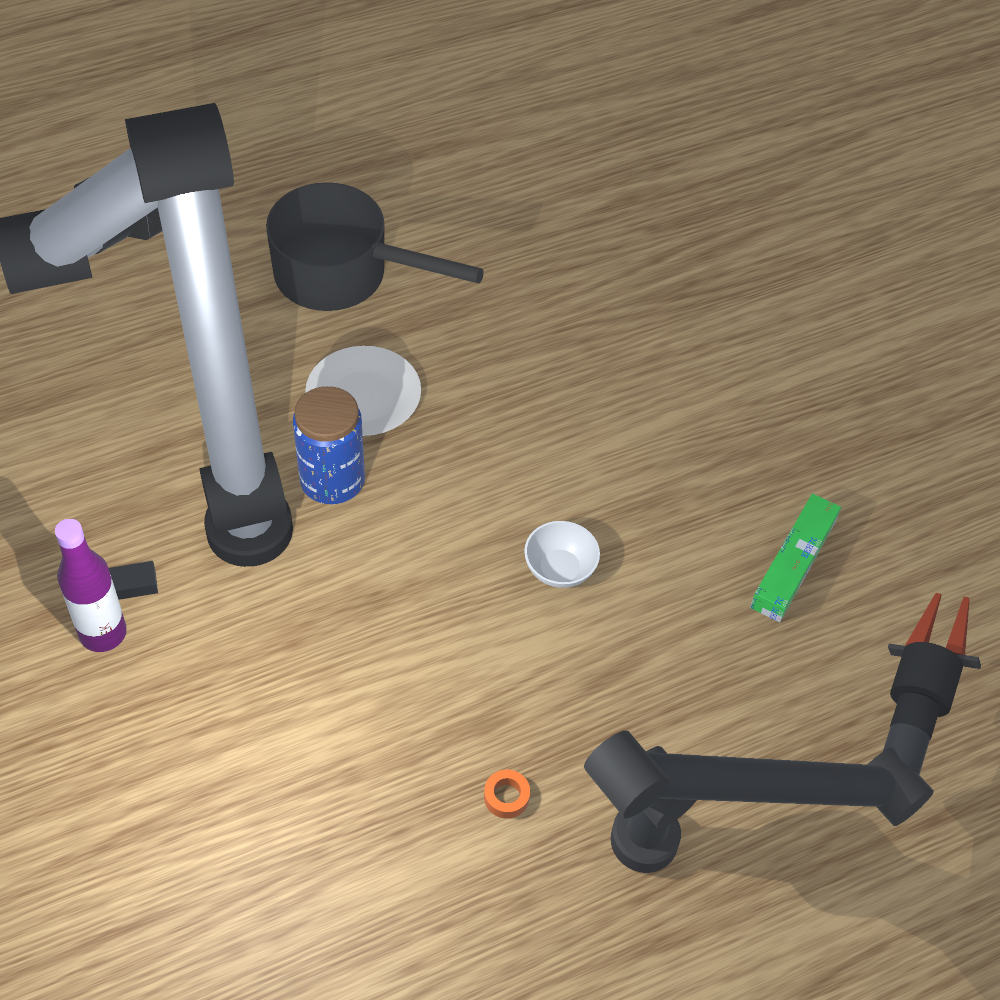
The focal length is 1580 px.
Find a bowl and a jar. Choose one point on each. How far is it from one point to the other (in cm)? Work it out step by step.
Bowl: at (562, 553), depth ≈ 207.4 cm
Jar: at (329, 445), depth ≈ 199.8 cm
Offset in the image plane ≈ 32.9 cm
Depth offset = 207.4 - 199.8 = 7.6 cm
Straight-line distance = √(offset in the image plane² + depth offset²) = √(32.9² + 7.6²) = 33.8 cm
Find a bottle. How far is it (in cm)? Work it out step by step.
Position in the image: (88, 590)
Opposite edges: (62, 593), (110, 577)
Span in pixels = √((110 - 62)² + (593 - 577)²) = 51 px
True span ≈ 5.8 cm
Distance from the camera = focal length × true span / span in pixels = 1580 × 5.8 / 51 = 179.7 cm
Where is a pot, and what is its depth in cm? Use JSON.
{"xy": [335, 239], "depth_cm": 238.2}
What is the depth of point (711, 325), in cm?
231.7
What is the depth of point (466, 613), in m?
2.021
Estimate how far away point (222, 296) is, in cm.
174.1
